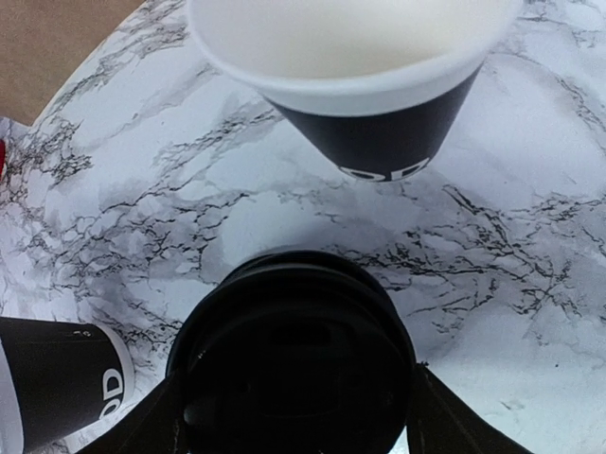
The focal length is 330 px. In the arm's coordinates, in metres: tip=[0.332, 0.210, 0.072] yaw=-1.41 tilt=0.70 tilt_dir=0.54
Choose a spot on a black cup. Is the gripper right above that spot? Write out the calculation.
Black cup: pixel (66, 373)
Where the gripper would land: (299, 389)
Offset right in the picture ≈ -0.131 m
Offset up in the picture ≈ -0.018 m, after correcting for the viewing angle (in raw pixels, the point is above the landing spot)
Picture right, in the arm's axes = (cos(yaw), sin(yaw)) = (cos(-1.41), sin(-1.41)) = (0.160, -0.987)
Picture up, in the arm's axes = (-sin(yaw), cos(yaw)) = (0.987, 0.160)
Move = offset right * picture right + offset up * picture up = -0.131 * (0.160, -0.987) + (-0.018) * (0.987, 0.160) = (-0.039, 0.126) m
New position = tip + move = (0.332, 0.210) + (-0.039, 0.126) = (0.293, 0.336) m
Length of the move = sqrt((-0.039)^2 + 0.126^2) = 0.132 m
Lined up (within 0.02 m)? 0.132 >= 0.02, so no
